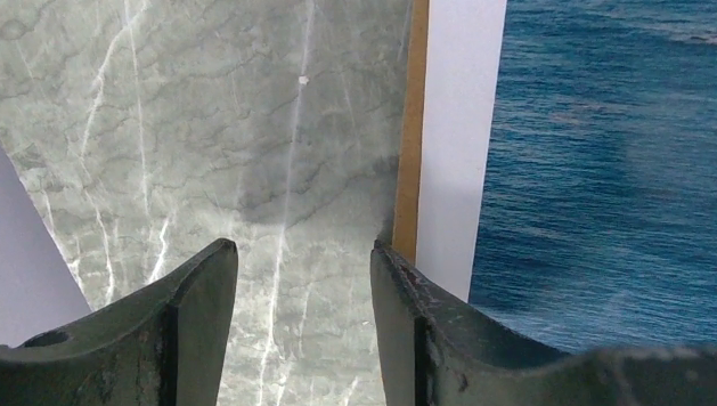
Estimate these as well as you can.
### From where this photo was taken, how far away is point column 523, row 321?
about 15.0 centimeters

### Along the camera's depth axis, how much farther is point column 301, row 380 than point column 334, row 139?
about 5.6 centimeters

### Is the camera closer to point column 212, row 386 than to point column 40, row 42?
yes

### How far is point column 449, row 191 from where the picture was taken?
about 13.5 centimeters

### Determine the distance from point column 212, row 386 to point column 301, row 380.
about 8.2 centimeters

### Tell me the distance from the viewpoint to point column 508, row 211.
about 13.3 centimeters

